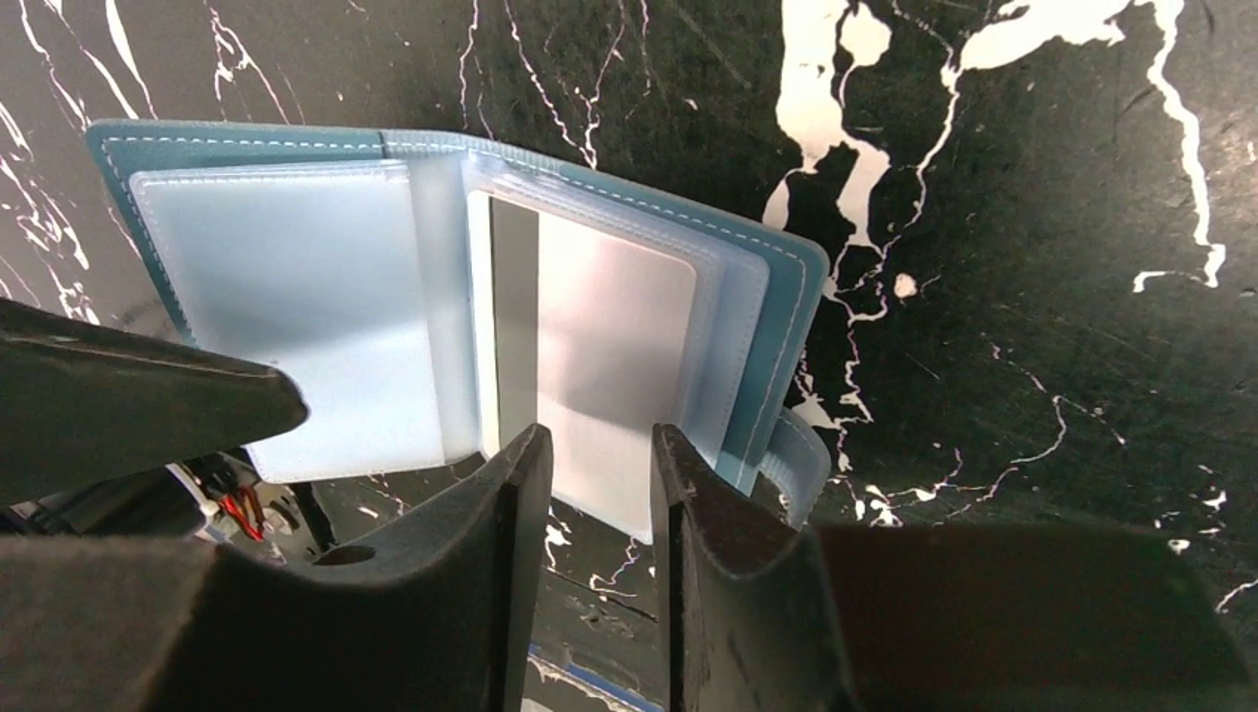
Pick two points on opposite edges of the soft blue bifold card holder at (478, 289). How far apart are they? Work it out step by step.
True span ≈ 14.1 cm
Edge pixels: (150, 273), (791, 376)
Span in the image = sqrt((791 - 150)^2 + (376 - 273)^2) = 649 px
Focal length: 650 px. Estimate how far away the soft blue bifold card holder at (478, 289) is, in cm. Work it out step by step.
Depth = focal length * true span / span in the image = 650 * 14.1 / 649 = 14.1 cm
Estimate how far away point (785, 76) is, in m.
0.11
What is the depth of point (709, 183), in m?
0.12
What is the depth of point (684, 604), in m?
0.08
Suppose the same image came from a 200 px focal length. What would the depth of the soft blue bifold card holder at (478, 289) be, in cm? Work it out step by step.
Depth = focal length * true span / span in the image = 200 * 14.1 / 649 = 4.3 cm
